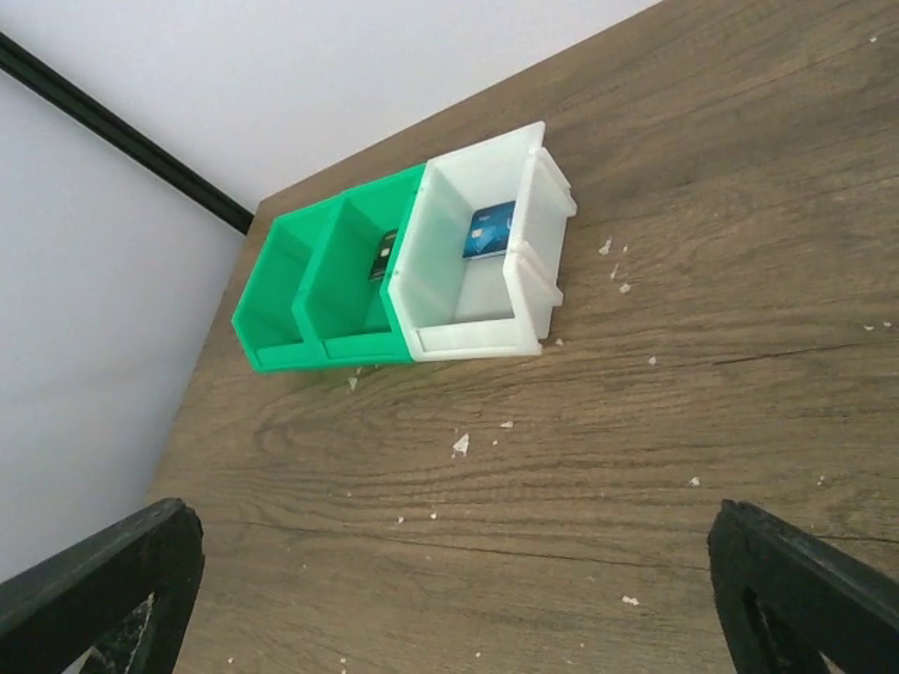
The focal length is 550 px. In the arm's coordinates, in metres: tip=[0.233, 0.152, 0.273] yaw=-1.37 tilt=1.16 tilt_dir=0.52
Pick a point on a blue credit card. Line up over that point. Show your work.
Blue credit card: at (492, 223)
Going straight down, the gripper lands at: (768, 654)
Gap right in the image ≈ -0.126 m
Gap up in the image ≈ 0.357 m
Image right, in the arm's axes = (cos(yaw), sin(yaw)) = (cos(-1.37), sin(-1.37)) = (0.199, -0.980)
Image up, in the arm's axes = (-sin(yaw), cos(yaw)) = (0.980, 0.199)
Move = gap right × image right + gap up × image up = -0.126 × (0.199, -0.980) + 0.357 × (0.980, 0.199) = (0.325, 0.195) m
Target = tip + move = (0.233, 0.152) + (0.325, 0.195) = (0.558, 0.347) m
Length of the move = √(0.325² + 0.195²) = 0.379 m
Lined up to begin with (within 0.02 m)? 0.379 ≥ 0.02, so no
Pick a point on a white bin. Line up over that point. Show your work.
White bin: at (482, 308)
Going straight down, the gripper lands at: (768, 654)
Gap right in the image ≈ -0.149 m
Gap up in the image ≈ 0.276 m
Image right, in the arm's axes = (cos(yaw), sin(yaw)) = (cos(-1.37), sin(-1.37)) = (0.199, -0.980)
Image up, in the arm's axes = (-sin(yaw), cos(yaw)) = (0.980, 0.199)
Move = gap right × image right + gap up × image up = -0.149 × (0.199, -0.980) + 0.276 × (0.980, 0.199) = (0.241, 0.201) m
Target = tip + move = (0.233, 0.152) + (0.241, 0.201) = (0.474, 0.353) m
Length of the move = √(0.241² + 0.201²) = 0.314 m
Lined up to begin with (within 0.02 m)? 0.314 ≥ 0.02, so no
